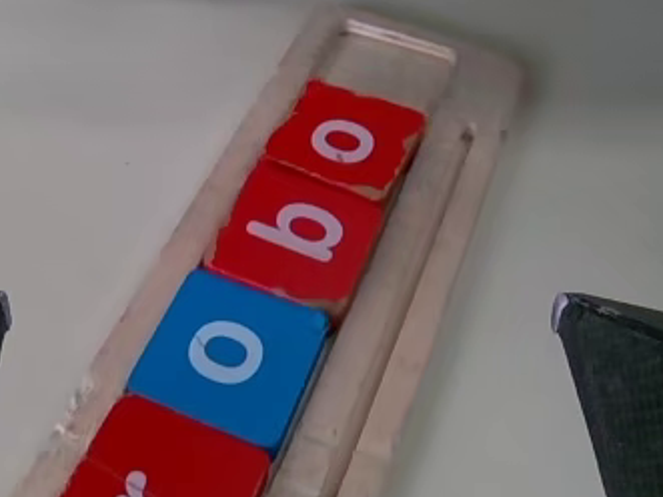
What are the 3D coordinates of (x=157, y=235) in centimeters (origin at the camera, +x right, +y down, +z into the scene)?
(-4.1, -0.3, 18.3)

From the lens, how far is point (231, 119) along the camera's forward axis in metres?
0.208

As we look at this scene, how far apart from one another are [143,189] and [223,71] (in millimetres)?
47

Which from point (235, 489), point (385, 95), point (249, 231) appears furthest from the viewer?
point (385, 95)

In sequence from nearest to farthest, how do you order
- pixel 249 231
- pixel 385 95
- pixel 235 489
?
pixel 235 489, pixel 249 231, pixel 385 95

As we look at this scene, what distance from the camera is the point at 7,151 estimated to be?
0.631 feet

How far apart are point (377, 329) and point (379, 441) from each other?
2.6 centimetres

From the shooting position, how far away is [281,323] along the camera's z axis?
16.6 centimetres

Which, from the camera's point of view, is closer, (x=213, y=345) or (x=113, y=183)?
(x=213, y=345)

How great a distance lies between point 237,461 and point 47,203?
0.082m

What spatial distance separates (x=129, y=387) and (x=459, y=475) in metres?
0.067

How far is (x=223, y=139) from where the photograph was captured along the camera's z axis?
20.3 cm

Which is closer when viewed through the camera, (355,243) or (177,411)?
(177,411)

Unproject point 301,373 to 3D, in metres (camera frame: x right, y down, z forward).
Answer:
(-0.006, 0.025, 0.161)

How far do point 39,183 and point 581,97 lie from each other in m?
0.147

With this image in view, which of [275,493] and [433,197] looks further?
[433,197]

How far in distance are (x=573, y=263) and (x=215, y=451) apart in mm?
97

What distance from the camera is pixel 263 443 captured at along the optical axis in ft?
0.491

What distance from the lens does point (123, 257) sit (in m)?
0.178

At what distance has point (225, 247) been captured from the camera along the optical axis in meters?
0.174

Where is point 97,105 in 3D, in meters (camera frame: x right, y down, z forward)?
(-0.063, -0.039, 0.205)

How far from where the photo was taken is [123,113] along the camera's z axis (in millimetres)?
205

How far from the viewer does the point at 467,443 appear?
16.4cm
